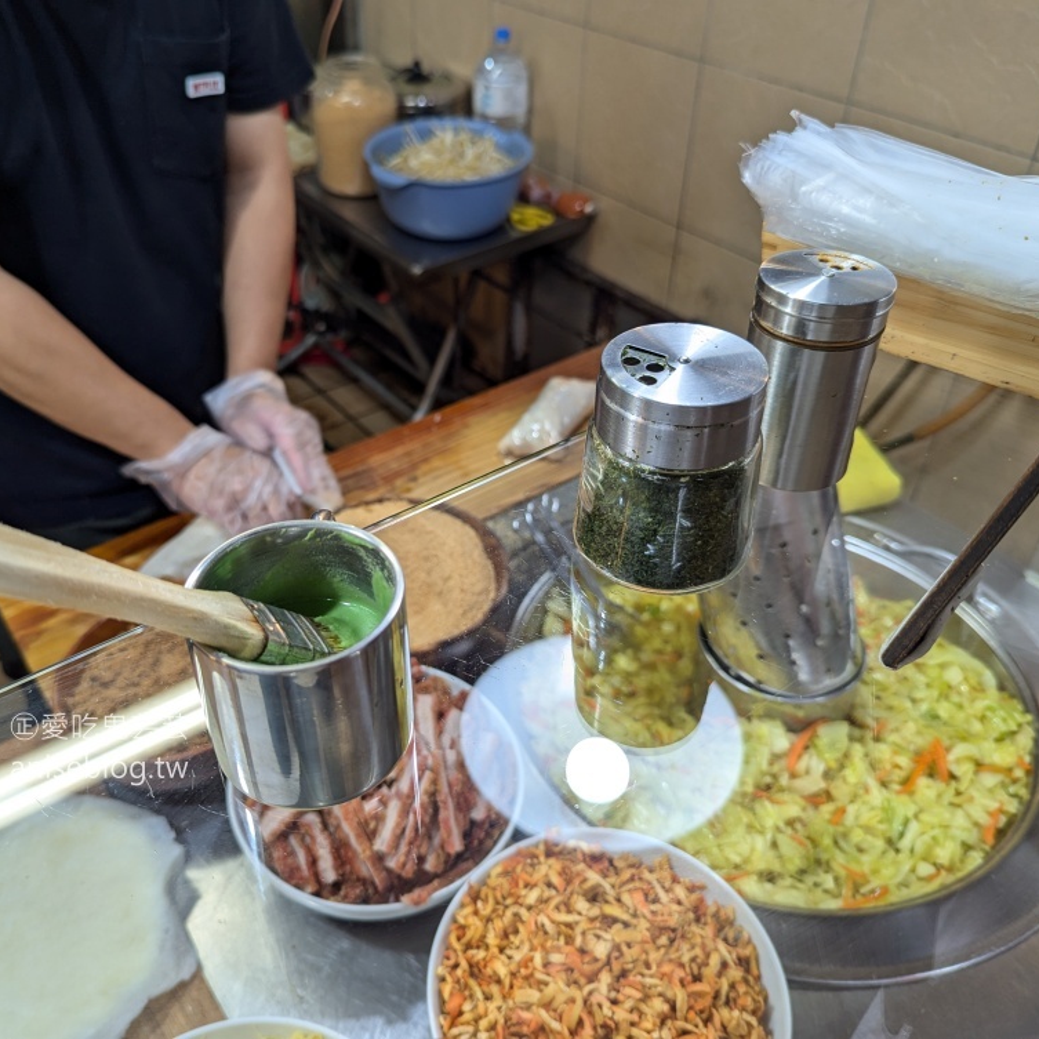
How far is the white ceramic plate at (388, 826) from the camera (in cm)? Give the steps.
Opposite edges: (268, 877), (507, 725)
Real size ≈ 22.8 cm
Apparent size = √((507 − 268)² + (877 − 725)²) = 283 px
Focal length ≈ 920 px
Distance from the camera = focal length × real size / apparent size = 920 × 22.8 / 283 = 74.1 cm
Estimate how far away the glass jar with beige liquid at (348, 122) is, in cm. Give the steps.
Opposite edges: (355, 53), (355, 198)
Real size ≈ 38.8 cm
Apparent size = 198 − 53 = 145 px
Distance from the camera = focal length × real size / apparent size = 920 × 38.8 / 145 = 246.2 cm
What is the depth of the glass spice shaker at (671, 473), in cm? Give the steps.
Opposite edges: (688, 323), (653, 591)
Real size ≈ 19.0 cm
Apparent size = √((688 − 653)² + (591 − 323)²) = 270 px
Distance from the camera = focal length × real size / apparent size = 920 × 19.0 / 270 = 64.7 cm
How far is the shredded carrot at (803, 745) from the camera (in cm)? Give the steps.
Opposite edges: (819, 719), (788, 771)
Real size ≈ 5.3 cm
Apparent size = √((819 − 788)² + (771 − 719)²) = 61 px
Distance from the camera = focal length × real size / apparent size = 920 × 5.3 / 61 = 79.9 cm
